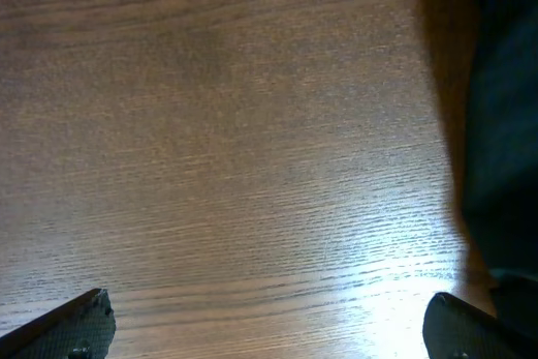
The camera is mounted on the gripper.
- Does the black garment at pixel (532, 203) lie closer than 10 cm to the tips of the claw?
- nope
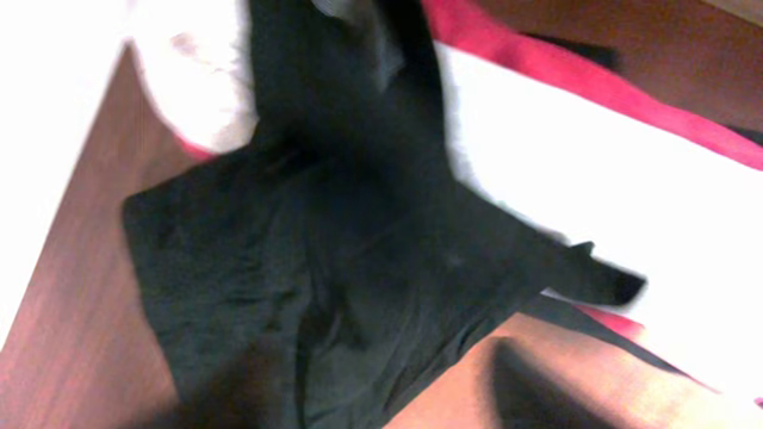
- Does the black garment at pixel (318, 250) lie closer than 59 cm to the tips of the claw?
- yep
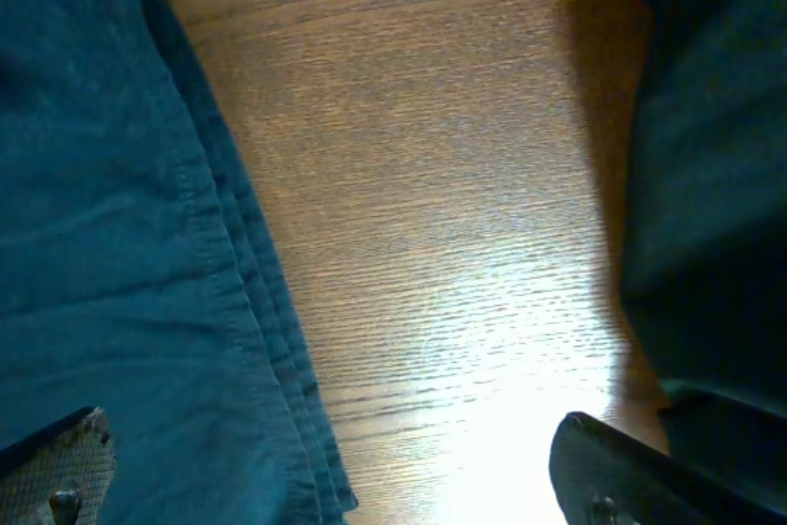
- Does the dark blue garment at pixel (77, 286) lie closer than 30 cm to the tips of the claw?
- yep
